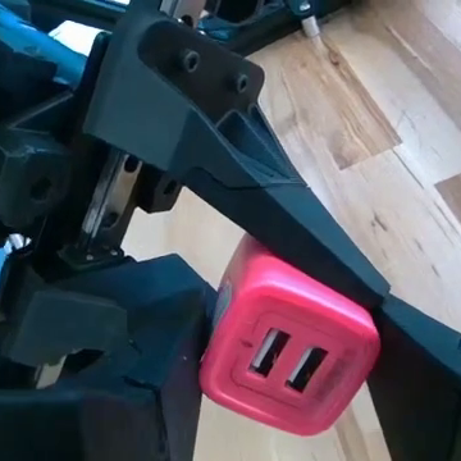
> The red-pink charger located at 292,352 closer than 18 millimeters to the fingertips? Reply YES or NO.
NO.
